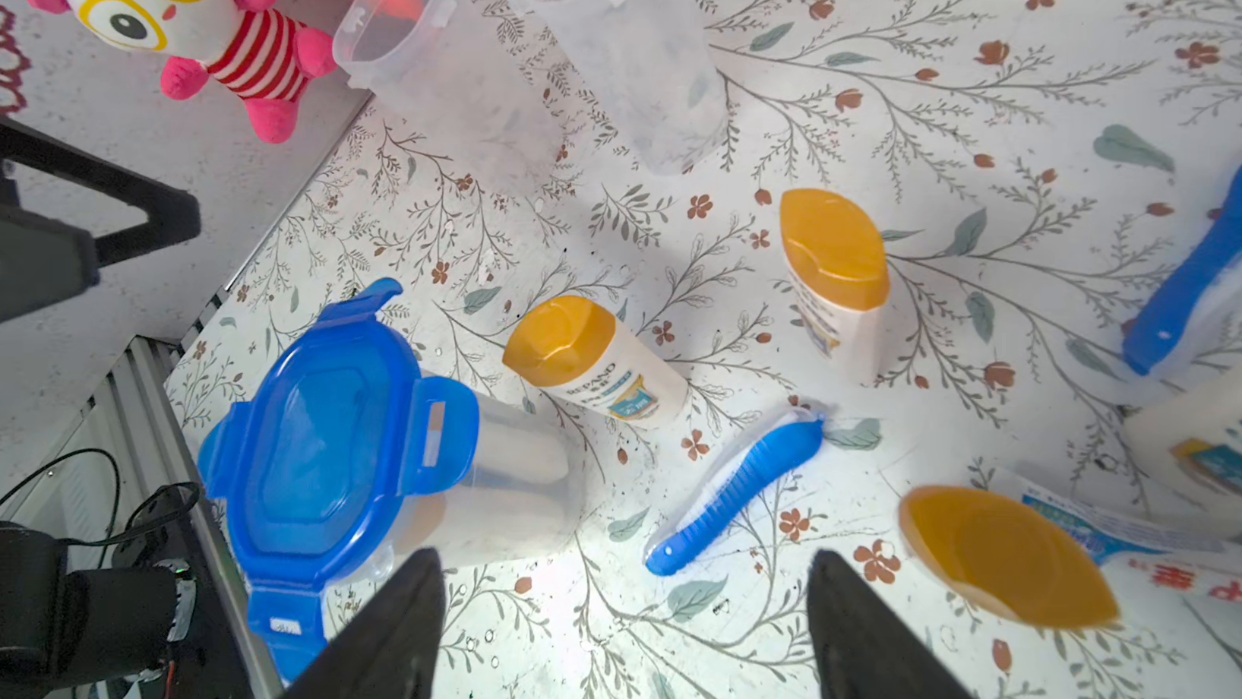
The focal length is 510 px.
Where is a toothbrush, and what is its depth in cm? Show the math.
Pixel: (785, 439)
Opposite edges: (646, 559), (814, 412)
Size in pixels = √((814 - 646)² + (559 - 412)²) = 223 px
True size ≈ 10.5 cm
Distance from the camera = focal length × true size / size in pixels = 510 × 10.5 / 223 = 24.0 cm
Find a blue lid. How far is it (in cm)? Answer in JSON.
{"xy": [350, 436], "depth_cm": 17.0}
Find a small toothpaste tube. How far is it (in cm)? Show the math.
Pixel: (1196, 565)
Opposite edges: (1165, 587), (1182, 531)
Size in pixels = √((1182 - 1165)² + (587 - 531)²) = 59 px
True size ≈ 1.9 cm
Distance from the camera = focal length × true size / size in pixels = 510 × 1.9 / 59 = 16.4 cm
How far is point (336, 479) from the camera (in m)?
0.167
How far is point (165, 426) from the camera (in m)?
0.473
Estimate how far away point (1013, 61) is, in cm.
27.5
